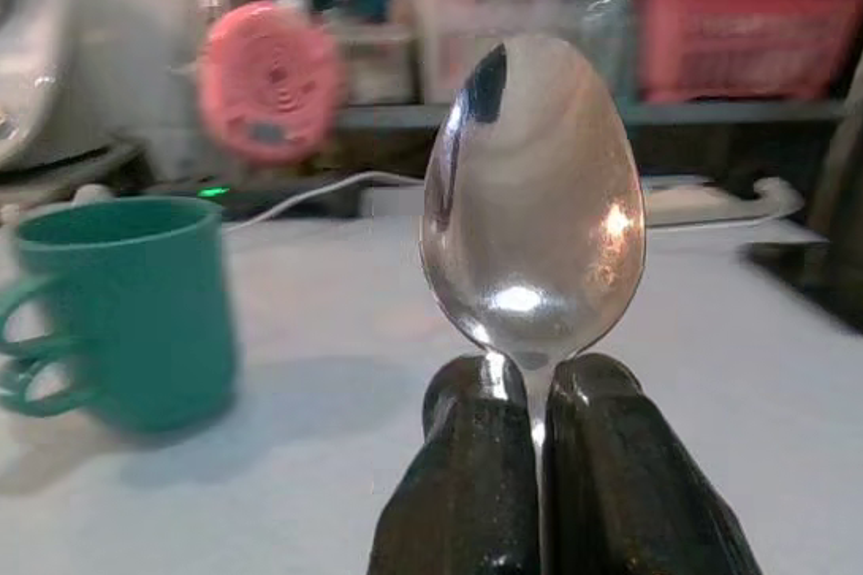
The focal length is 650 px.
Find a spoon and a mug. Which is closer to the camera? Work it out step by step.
Spoon: pixel (531, 200), depth ~ 11.1 cm
Mug: pixel (119, 312), depth ~ 24.3 cm
Depths: 11.1 < 24.3
Closer: spoon
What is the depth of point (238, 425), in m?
0.296
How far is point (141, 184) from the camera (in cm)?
90.6
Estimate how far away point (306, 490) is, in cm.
25.6
